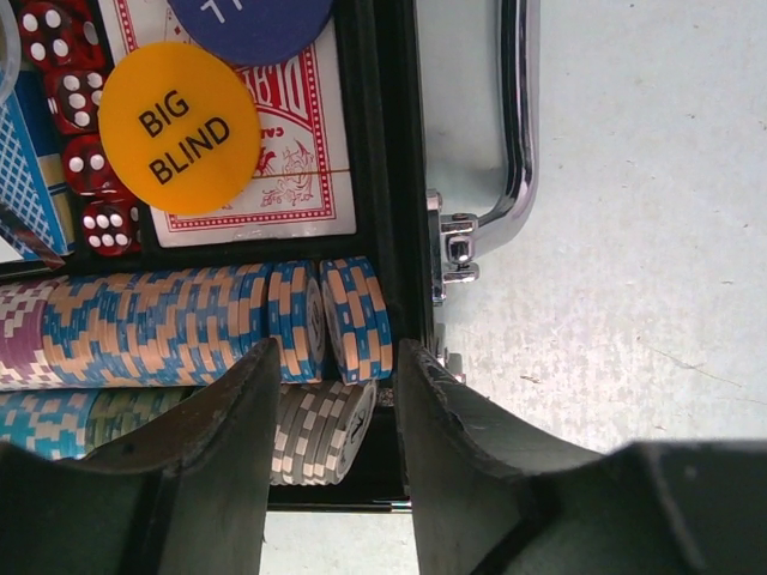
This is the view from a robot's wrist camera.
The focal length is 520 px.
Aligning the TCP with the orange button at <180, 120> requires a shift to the left.
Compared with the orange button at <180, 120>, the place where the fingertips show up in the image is lower.
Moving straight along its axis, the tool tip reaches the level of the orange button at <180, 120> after 5.0 cm.
